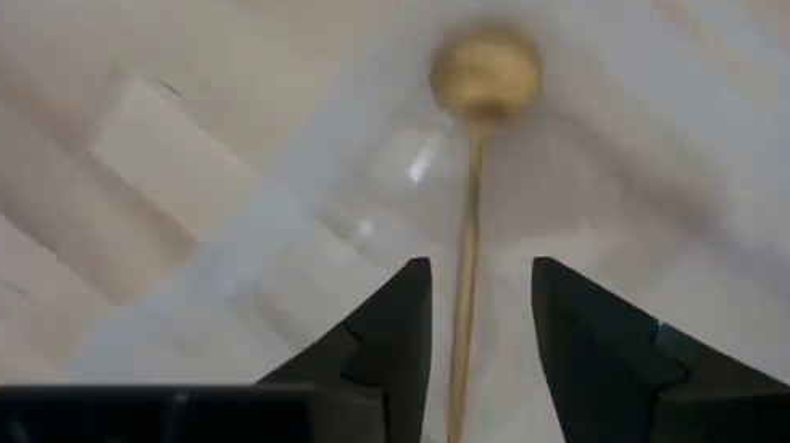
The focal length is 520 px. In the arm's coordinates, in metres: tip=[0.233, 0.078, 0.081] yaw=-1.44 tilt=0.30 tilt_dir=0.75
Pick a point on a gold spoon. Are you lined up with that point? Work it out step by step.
Gold spoon: pixel (474, 200)
Where the gripper would land: (513, 207)
Offset right in the image ≈ -0.015 m
Offset up in the image ≈ 0.003 m
Image right, in the arm's axes = (cos(yaw), sin(yaw)) = (cos(-1.44), sin(-1.44)) = (0.130, -0.991)
Image up, in the arm's axes = (-sin(yaw), cos(yaw)) = (0.991, 0.130)
Move = offset right × image right + offset up × image up = -0.015 × (0.130, -0.991) + 0.003 × (0.991, 0.130) = (0.001, 0.015) m
Goal = tip + move = (0.233, 0.078) + (0.001, 0.015) = (0.234, 0.093) m
Length of the move = √(0.001² + 0.015²) = 0.015 m
Lined up (within 0.02 m)? 0.015 < 0.02, so yes
